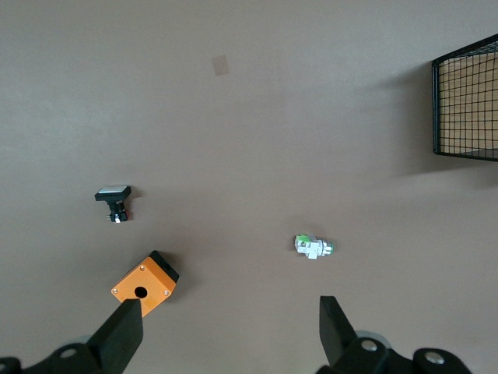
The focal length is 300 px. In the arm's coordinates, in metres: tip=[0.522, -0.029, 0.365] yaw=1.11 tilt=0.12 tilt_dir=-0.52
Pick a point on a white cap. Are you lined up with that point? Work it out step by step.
White cap: at (113, 189)
Spot straight below the gripper: (247, 182)
Gap right in the picture ≈ -0.225 m
Gap up in the picture ≈ -0.003 m
Picture right, in the arm's axes = (cos(yaw), sin(yaw)) = (cos(1.11), sin(1.11)) = (0.445, 0.896)
Picture up, in the arm's axes = (-sin(yaw), cos(yaw)) = (-0.896, 0.445)
Move = gap right * picture right + gap up * picture up = -0.225 * (0.445, 0.896) + (-0.003) * (-0.896, 0.445) = (-0.097, -0.203) m
Goal = tip + move = (0.522, -0.029) + (-0.097, -0.203) = (0.425, -0.232) m
Distance to move = sqrt((-0.097)^2 + (-0.203)^2) = 0.225 m
Lined up (within 0.02 m)? 0.225 >= 0.02, so no
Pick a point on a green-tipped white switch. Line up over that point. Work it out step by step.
Green-tipped white switch: at (312, 246)
Spot straight below the gripper: (247, 182)
Gap right in the picture ≈ 0.110 m
Gap up in the picture ≈ -0.107 m
Picture right, in the arm's axes = (cos(yaw), sin(yaw)) = (cos(1.11), sin(1.11)) = (0.445, 0.896)
Picture up, in the arm's axes = (-sin(yaw), cos(yaw)) = (-0.896, 0.445)
Move = gap right * picture right + gap up * picture up = 0.110 * (0.445, 0.896) + (-0.107) * (-0.896, 0.445) = (0.145, 0.051) m
Goal = tip + move = (0.522, -0.029) + (0.145, 0.051) = (0.667, 0.022) m
Distance to move = sqrt(0.145^2 + 0.051^2) = 0.154 m
Lined up before moving (within 0.02 m)? 0.154 >= 0.02, so no
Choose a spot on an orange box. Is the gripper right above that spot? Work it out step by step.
Orange box: at (144, 285)
Spot straight below the gripper: (247, 182)
Gap right in the picture ≈ -0.173 m
Gap up in the picture ≈ -0.157 m
Picture right, in the arm's axes = (cos(yaw), sin(yaw)) = (cos(1.11), sin(1.11)) = (0.445, 0.896)
Picture up, in the arm's axes = (-sin(yaw), cos(yaw)) = (-0.896, 0.445)
Move = gap right * picture right + gap up * picture up = -0.173 * (0.445, 0.896) + (-0.157) * (-0.896, 0.445) = (0.064, -0.225) m
Goal = tip + move = (0.522, -0.029) + (0.064, -0.225) = (0.586, -0.254) m
Distance to move = sqrt(0.064^2 + (-0.225)^2) = 0.234 m
Lined up (within 0.02 m)? 0.234 >= 0.02, so no
